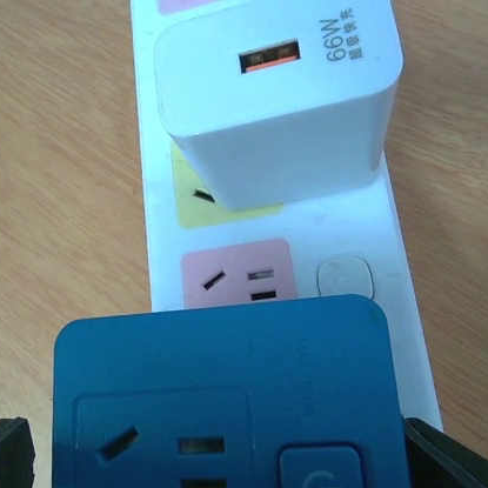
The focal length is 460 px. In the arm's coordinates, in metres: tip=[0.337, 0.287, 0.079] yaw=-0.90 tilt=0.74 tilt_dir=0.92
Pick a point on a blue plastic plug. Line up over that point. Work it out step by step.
Blue plastic plug: at (233, 434)
Where the gripper would land: (207, 442)
Offset right in the picture ≈ 0.009 m
Offset up in the picture ≈ 0.003 m
Picture right, in the arm's axes = (cos(yaw), sin(yaw)) = (cos(-0.90), sin(-0.90)) = (0.622, -0.783)
Picture up, in the arm's axes = (-sin(yaw), cos(yaw)) = (0.783, 0.622)
Move = offset right · picture right + offset up · picture up = 0.009 · (0.622, -0.783) + 0.003 · (0.783, 0.622) = (0.008, -0.005) m
New position = tip + move = (0.337, 0.287) + (0.008, -0.005) = (0.345, 0.282) m
Distance to move = √(0.008² + (-0.005)²) = 0.009 m
Lined up before moving (within 0.02 m)? 0.009 < 0.02, so yes
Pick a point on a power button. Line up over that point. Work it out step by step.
Power button: at (321, 476)
Where the gripper would land: (207, 442)
Offset right in the picture ≈ 0.023 m
Offset up in the picture ≈ -0.004 m
Picture right, in the arm's axes = (cos(yaw), sin(yaw)) = (cos(-0.90), sin(-0.90)) = (0.622, -0.783)
Picture up, in the arm's axes = (-sin(yaw), cos(yaw)) = (0.783, 0.622)
Move = offset right · picture right + offset up · picture up = 0.023 · (0.622, -0.783) + (-0.004) · (0.783, 0.622) = (0.011, -0.020) m
New position = tip + move = (0.337, 0.287) + (0.011, -0.020) = (0.348, 0.267) m
Distance to move = √(0.011² + (-0.020)²) = 0.023 m
Lined up before moving (within 0.02 m)? 0.023 ≥ 0.02, so no
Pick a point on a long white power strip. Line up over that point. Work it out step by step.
Long white power strip: at (338, 244)
Where the gripper would land: (207, 442)
Offset right in the picture ≈ 0.030 m
Offset up in the picture ≈ 0.049 m
Picture right, in the arm's axes = (cos(yaw), sin(yaw)) = (cos(-0.90), sin(-0.90)) = (0.622, -0.783)
Picture up, in the arm's axes = (-sin(yaw), cos(yaw)) = (0.783, 0.622)
Move = offset right · picture right + offset up · picture up = 0.030 · (0.622, -0.783) + 0.049 · (0.783, 0.622) = (0.057, 0.007) m
New position = tip + move = (0.337, 0.287) + (0.057, 0.007) = (0.394, 0.294) m
Distance to move = √(0.057² + 0.007²) = 0.057 m
Lined up before moving (within 0.02 m)? 0.057 ≥ 0.02, so no
